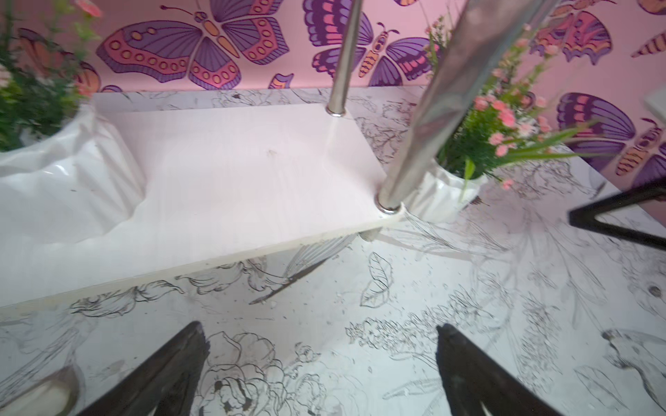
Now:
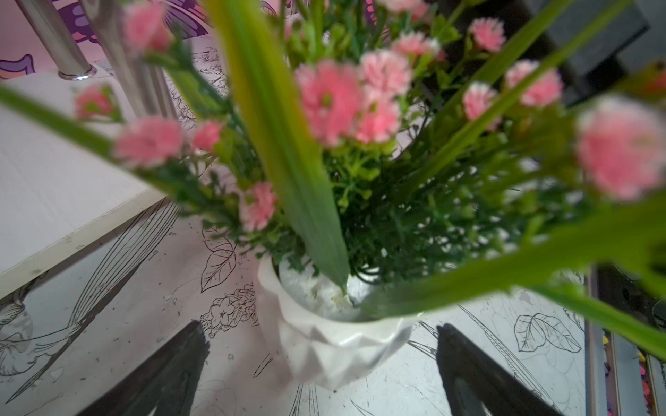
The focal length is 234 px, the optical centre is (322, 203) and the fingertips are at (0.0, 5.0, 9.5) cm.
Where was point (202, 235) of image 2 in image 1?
[369, 261]
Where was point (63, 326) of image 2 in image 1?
[281, 275]
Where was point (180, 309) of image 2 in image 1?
[345, 309]
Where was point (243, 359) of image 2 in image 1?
[378, 379]
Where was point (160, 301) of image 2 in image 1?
[333, 294]
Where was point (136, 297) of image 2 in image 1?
[320, 282]
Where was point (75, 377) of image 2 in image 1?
[281, 313]
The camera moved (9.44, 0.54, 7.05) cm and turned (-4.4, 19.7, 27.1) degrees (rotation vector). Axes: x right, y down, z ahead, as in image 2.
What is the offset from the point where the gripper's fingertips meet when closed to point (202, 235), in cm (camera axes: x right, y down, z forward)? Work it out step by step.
Match in image 1: (369, 261)
Lens distortion: small
With the camera's turn undone = (369, 261) rotated by (4.4, -19.7, -27.1) degrees = (307, 233)
Shift in x = 307 − 202 = 105 px
Pixels from centre = 307 − 322 = -15 px
Depth = (focal length × move right − pixels from centre × move ahead) / shift = (234 × 9.44 − (-15) × 7.05) / 105 = (2208.96 − (-105.75)) / 105 = 2314.71 / 105 = 22.0 cm
Right of the camera = (x − centre x) × depth / focal length = (202 − 322) × 22.0 / 234 = -11.3 cm
Down from the camera = (y − centre y) × depth / focal length = (235 − 203) × 22.0 / 234 = 3.0 cm
Offset = (right, down, depth) − fingertips = (-11.3, 3.0, 22.0) − (0.0, 5.0, 9.5) = (-11.3, -2.0, 12.5) cm
Between the fingers? no
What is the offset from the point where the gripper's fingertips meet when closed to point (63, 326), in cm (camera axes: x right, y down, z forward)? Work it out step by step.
Match in image 1: (281, 275)
Lens distortion: small
With the camera's turn undone = (281, 275) rotated by (4.4, -19.7, -27.1) degrees = (233, 293)
Shift in x = 233 − 63 = 170 px
Pixels from centre = 233 − 322 = -89 px
Depth = (focal length × move right − pixels from centre × move ahead) / shift = (234 × 9.44 − (-89) × 7.05) / 170 = (2208.96 − (-627.45)) / 170 = 2836.41 / 170 = 16.7 cm
Right of the camera ≈ -18.5 cm
Down from the camera ≈ 8.3 cm
Offset = (right, down, depth) − fingertips = (-18.5, 8.3, 16.7) − (0.0, 5.0, 9.5) = (-18.5, 3.3, 7.2) cm
Between the fingers? no
